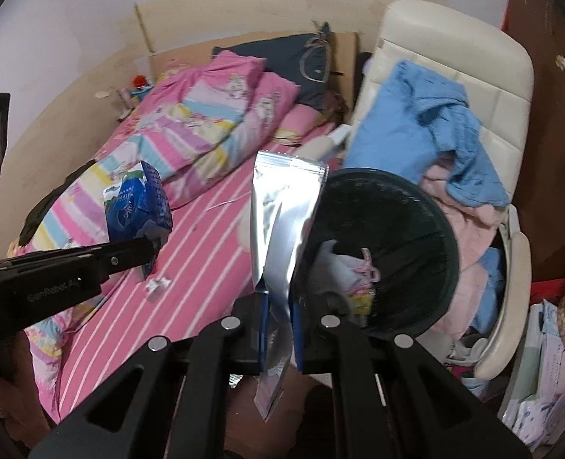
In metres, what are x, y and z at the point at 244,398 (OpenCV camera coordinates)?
(-0.163, 0.748, 0.833)

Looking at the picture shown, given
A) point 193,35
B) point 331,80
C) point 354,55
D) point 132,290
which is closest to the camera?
point 132,290

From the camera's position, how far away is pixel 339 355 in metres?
0.064

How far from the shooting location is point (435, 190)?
1.446 ft

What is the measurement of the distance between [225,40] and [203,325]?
4.474 feet

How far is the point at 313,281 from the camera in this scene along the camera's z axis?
0.498 metres

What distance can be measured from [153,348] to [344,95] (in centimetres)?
115.8

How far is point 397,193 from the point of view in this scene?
1.192 feet

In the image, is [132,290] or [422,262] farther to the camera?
[132,290]

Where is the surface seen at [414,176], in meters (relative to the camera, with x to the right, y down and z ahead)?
(0.264, -0.102, 0.406)

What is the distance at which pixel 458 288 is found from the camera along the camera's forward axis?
0.398 meters

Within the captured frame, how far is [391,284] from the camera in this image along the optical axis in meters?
0.463

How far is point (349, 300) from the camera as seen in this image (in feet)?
1.611

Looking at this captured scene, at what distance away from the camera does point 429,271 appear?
328 mm

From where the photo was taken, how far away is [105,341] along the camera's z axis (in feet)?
1.795

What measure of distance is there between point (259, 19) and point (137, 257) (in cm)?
127.4

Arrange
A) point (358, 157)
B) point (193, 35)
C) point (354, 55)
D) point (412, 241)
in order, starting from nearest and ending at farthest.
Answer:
point (412, 241) < point (358, 157) < point (354, 55) < point (193, 35)

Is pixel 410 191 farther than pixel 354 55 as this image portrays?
No

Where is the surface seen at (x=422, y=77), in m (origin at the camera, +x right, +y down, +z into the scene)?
(0.266, -0.281, 0.312)

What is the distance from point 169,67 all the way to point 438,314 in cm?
176.2

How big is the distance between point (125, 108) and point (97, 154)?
78.3 cm

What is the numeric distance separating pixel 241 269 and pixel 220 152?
0.413 m

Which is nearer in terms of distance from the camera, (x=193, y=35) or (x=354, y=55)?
(x=354, y=55)
